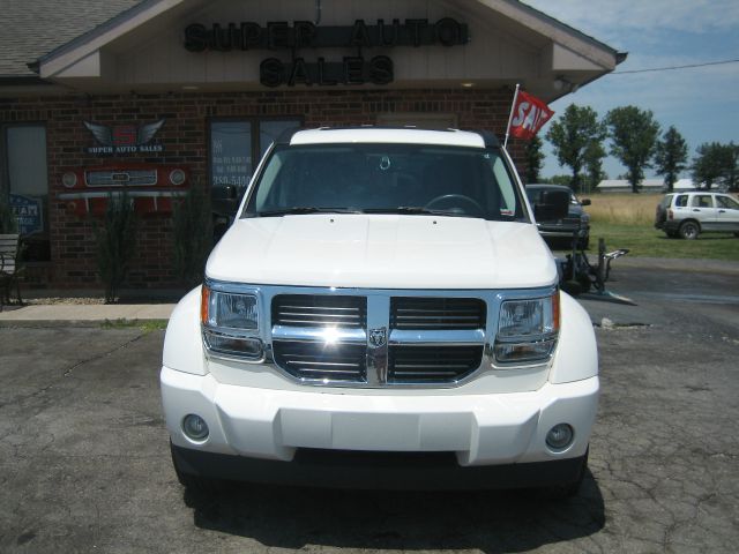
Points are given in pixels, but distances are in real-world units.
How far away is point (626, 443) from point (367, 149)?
8.02ft

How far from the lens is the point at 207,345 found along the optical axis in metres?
3.17

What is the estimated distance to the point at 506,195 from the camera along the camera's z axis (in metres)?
4.39

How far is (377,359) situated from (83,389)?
3550mm

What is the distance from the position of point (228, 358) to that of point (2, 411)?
285 centimetres

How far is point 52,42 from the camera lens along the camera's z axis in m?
11.3

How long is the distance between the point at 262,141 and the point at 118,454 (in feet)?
22.9

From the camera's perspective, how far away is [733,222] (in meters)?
26.8

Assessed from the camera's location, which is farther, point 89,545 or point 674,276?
point 674,276

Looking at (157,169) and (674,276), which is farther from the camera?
(674,276)

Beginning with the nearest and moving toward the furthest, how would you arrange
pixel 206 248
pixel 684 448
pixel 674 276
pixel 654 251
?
pixel 684 448
pixel 206 248
pixel 674 276
pixel 654 251

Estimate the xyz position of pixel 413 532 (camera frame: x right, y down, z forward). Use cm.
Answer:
(20, 117, 331)

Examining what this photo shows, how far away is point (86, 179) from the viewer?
1038 centimetres

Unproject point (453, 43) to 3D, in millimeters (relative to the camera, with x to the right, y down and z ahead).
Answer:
(1089, -3040, 9406)

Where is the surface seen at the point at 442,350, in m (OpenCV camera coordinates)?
(0.31, 0.31, 3.05)

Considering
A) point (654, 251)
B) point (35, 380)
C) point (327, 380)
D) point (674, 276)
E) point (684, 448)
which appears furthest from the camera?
point (654, 251)

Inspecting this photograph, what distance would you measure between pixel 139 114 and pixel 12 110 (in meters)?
1.93

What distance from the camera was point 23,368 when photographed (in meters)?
6.39

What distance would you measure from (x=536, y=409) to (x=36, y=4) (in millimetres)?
13958

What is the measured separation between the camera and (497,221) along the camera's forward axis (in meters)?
4.11

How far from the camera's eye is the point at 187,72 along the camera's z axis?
9719 millimetres

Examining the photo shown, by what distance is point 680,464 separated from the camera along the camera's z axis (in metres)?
4.13

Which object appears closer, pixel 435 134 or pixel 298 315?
pixel 298 315
